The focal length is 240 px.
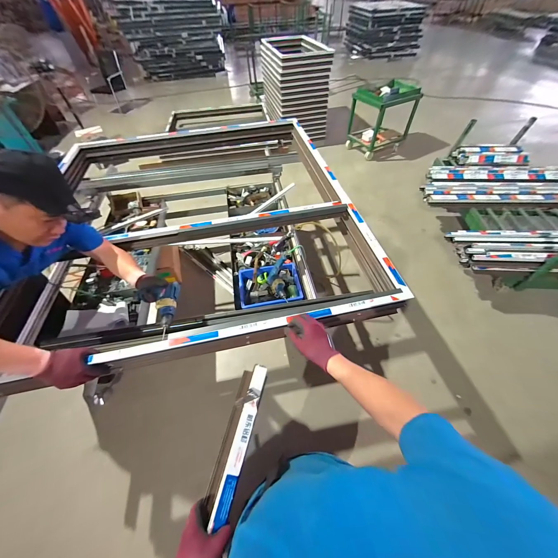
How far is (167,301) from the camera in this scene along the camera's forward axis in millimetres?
864

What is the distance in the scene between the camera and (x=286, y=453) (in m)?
1.362

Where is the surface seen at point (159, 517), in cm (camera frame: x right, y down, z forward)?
(-60.8, 121.6, 121.0)

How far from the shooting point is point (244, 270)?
1.491 meters

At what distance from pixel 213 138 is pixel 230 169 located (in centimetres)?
29.3

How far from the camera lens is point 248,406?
600mm

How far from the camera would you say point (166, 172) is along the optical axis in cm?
193.4

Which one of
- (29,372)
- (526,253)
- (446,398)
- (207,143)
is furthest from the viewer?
(207,143)

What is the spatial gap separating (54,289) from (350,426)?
6.058 ft

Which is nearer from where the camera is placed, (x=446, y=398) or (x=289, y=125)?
(x=446, y=398)

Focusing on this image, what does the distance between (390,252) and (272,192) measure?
1439 millimetres

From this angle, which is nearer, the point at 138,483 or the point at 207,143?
the point at 138,483

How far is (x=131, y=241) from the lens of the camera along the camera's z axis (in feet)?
3.701

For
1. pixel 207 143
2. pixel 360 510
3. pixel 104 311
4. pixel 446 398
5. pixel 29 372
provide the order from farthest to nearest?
pixel 207 143 > pixel 446 398 > pixel 104 311 > pixel 29 372 > pixel 360 510

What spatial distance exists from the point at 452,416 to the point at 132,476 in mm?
1890

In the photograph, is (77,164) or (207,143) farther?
(207,143)

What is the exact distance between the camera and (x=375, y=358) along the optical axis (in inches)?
67.05

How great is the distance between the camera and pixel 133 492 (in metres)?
1.274

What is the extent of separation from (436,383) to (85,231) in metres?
2.059

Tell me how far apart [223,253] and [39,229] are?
1542 millimetres

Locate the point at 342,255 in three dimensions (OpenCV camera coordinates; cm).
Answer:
(64.2, -23.9, 238.8)

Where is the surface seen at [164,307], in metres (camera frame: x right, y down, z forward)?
(-0.408, 0.101, 0.848)

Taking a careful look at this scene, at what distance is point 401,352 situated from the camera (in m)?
1.646
